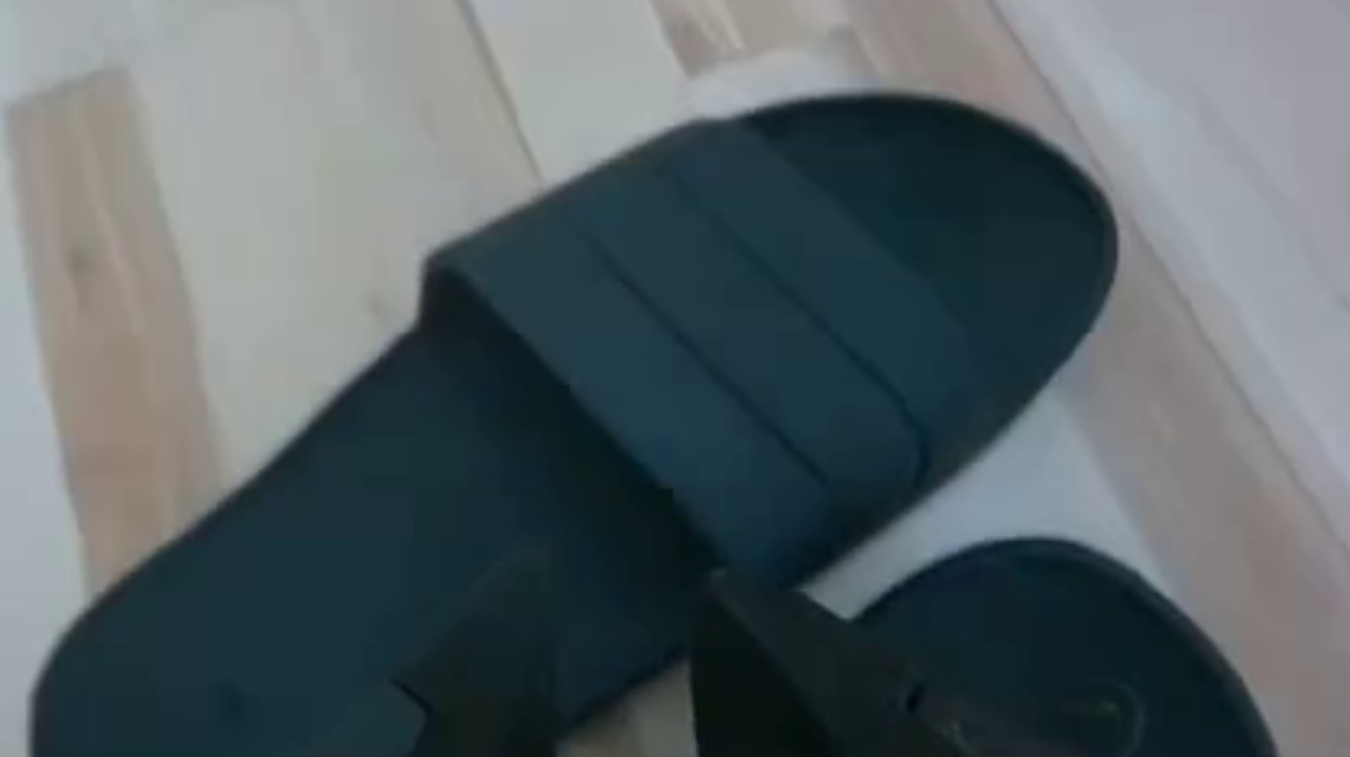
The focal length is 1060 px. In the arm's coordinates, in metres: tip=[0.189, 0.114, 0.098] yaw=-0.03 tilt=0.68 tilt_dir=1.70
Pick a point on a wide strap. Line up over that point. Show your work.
Wide strap: pixel (681, 279)
Going straight down, the gripper lands at: (641, 653)
Error right in the image ≈ 0.009 m
Error up in the image ≈ 0.062 m
Image right, in the arm's axes = (cos(yaw), sin(yaw)) = (cos(-0.03), sin(-0.03)) = (1.000, -0.030)
Image up, in the arm's axes = (-sin(yaw), cos(yaw)) = (0.030, 1.000)
Move = error right * image right + error up * image up = 0.009 * (1.000, -0.030) + 0.062 * (0.030, 1.000) = (0.011, 0.062) m
Goal = tip + move = (0.189, 0.114) + (0.011, 0.062) = (0.200, 0.176) m
Length of the move = sqrt(0.011^2 + 0.062^2) = 0.063 m
Lined up before moving (within 0.02 m)? 0.063 >= 0.02, so no
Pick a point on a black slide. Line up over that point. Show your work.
Black slide: pixel (730, 344)
Going straight down, the gripper lands at: (641, 653)
Error right in the image ≈ 0.017 m
Error up in the image ≈ 0.050 m
Image right, in the arm's axes = (cos(yaw), sin(yaw)) = (cos(-0.03), sin(-0.03)) = (1.000, -0.030)
Image up, in the arm's axes = (-sin(yaw), cos(yaw)) = (0.030, 1.000)
Move = error right * image right + error up * image up = 0.017 * (1.000, -0.030) + 0.050 * (0.030, 1.000) = (0.019, 0.049) m
Goal = tip + move = (0.189, 0.114) + (0.019, 0.049) = (0.208, 0.163) m
Length of the move = sqrt(0.019^2 + 0.049^2) = 0.053 m
Lined up before moving (within 0.02 m)? 0.053 >= 0.02, so no
